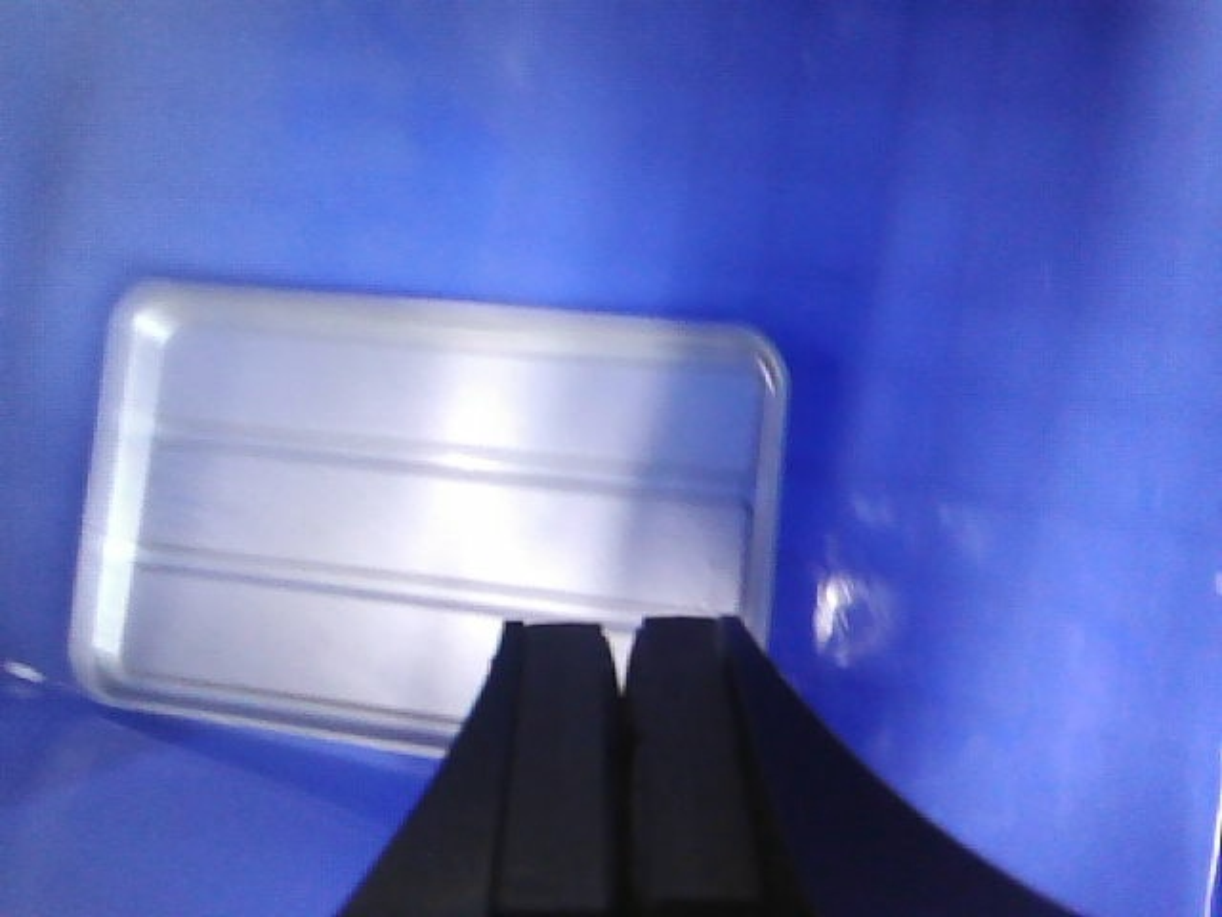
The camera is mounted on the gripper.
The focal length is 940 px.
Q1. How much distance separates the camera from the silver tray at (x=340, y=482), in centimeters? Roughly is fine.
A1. I'd estimate 31 cm.

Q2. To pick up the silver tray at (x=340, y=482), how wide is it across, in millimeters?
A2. 142 mm

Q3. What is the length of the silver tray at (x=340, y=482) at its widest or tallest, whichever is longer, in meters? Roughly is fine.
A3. It measures roughly 0.23 m.

